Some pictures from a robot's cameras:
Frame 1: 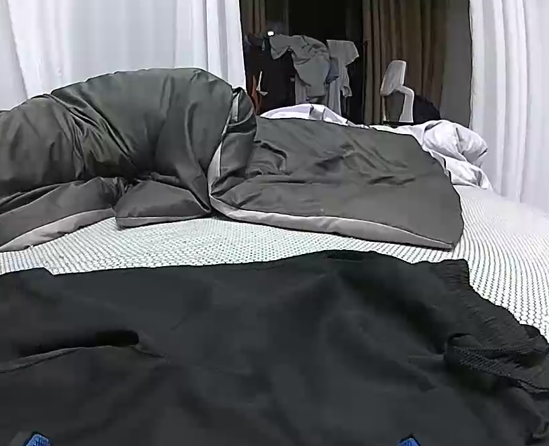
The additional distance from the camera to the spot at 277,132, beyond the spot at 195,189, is 9 inches.
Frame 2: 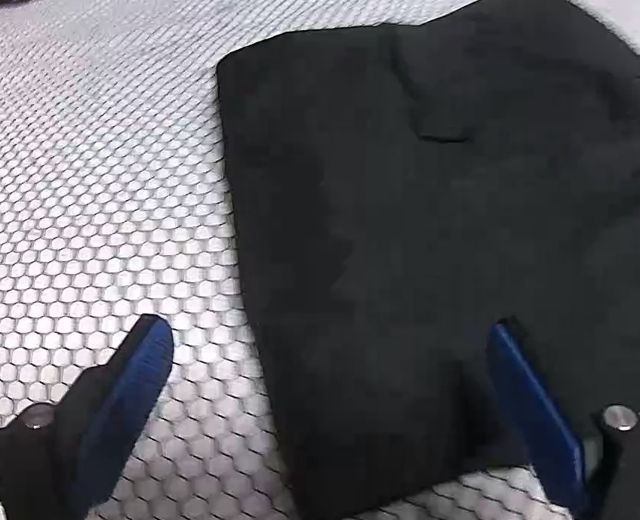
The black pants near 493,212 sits 8 inches from the camera.
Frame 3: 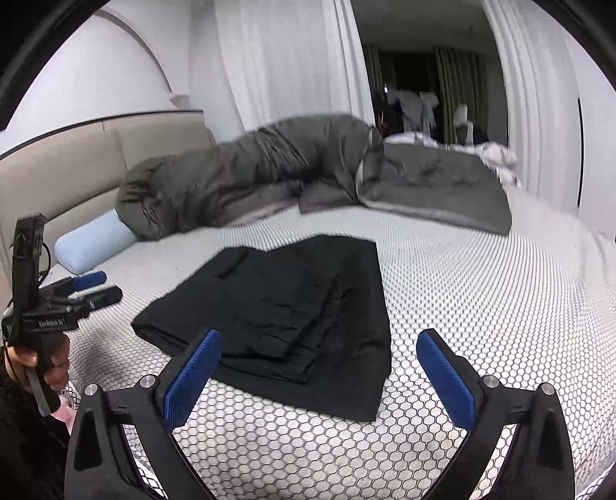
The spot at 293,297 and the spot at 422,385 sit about 7 inches from each other.
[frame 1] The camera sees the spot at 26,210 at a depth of 28 inches.
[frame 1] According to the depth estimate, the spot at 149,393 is 8 inches from the camera.
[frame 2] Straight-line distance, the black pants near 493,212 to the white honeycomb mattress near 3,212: 11 inches.
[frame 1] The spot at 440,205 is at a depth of 30 inches.
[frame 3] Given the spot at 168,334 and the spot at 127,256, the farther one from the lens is the spot at 127,256.
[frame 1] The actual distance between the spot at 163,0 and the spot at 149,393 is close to 81 inches.
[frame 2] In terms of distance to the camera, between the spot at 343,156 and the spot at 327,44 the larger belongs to the spot at 327,44.
